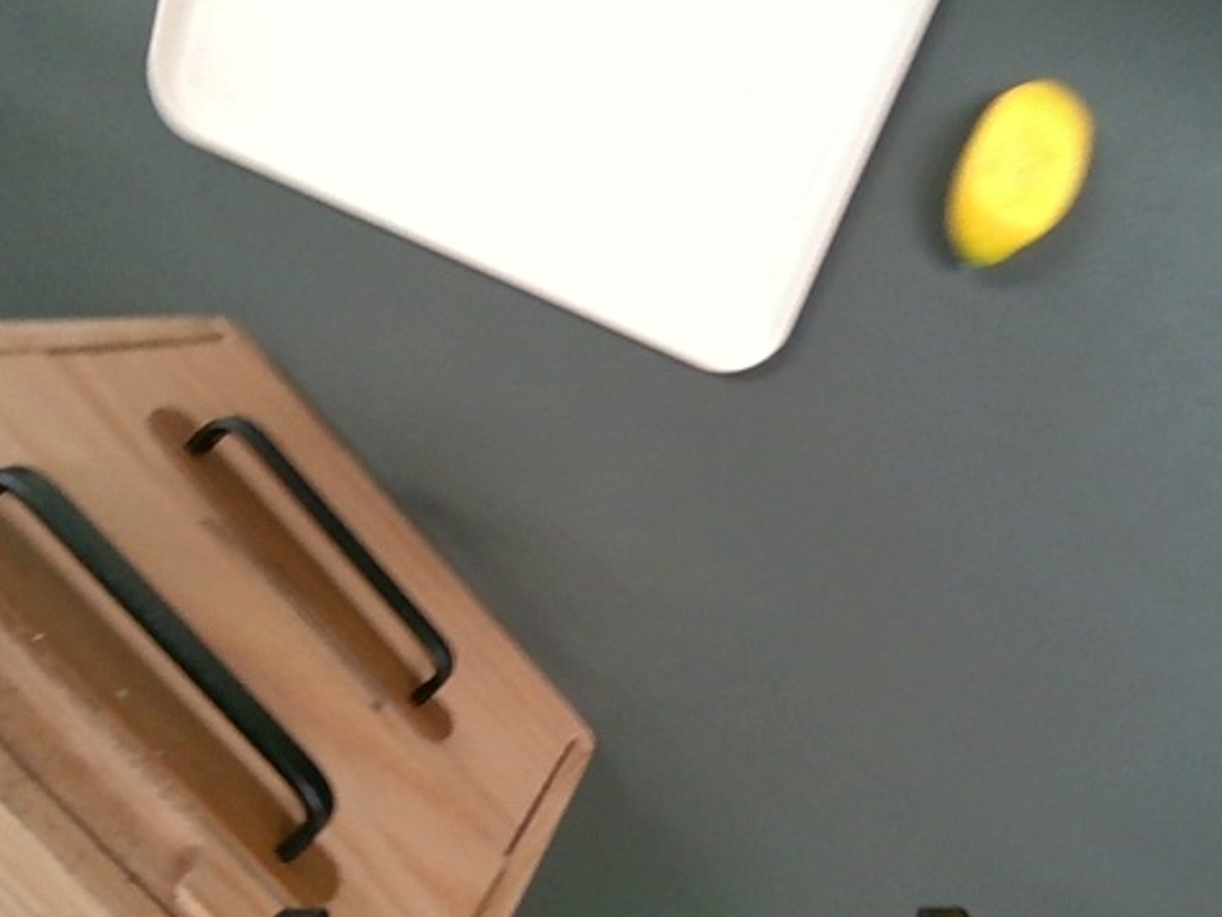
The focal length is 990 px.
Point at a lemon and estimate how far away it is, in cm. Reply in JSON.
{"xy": [1028, 155], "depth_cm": 46.2}
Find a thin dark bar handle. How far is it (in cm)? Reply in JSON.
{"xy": [62, 520], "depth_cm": 32.5}
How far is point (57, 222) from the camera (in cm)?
58.3
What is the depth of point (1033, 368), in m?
0.528
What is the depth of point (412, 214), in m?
0.548
